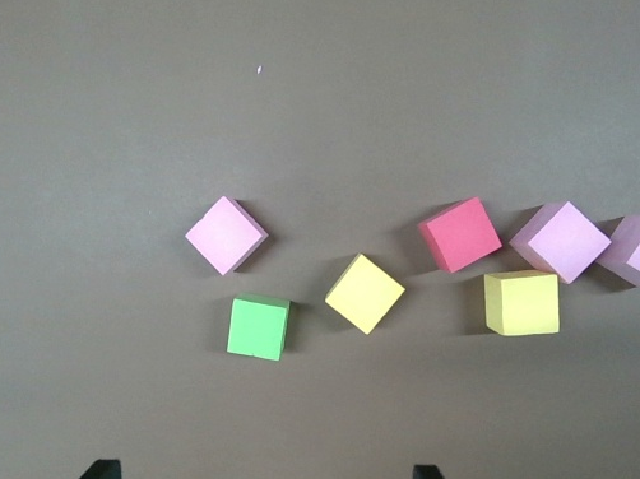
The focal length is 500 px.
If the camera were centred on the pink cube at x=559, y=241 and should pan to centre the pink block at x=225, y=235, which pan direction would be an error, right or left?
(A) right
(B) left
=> A
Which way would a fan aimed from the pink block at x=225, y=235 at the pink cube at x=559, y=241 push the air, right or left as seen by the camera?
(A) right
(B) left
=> A
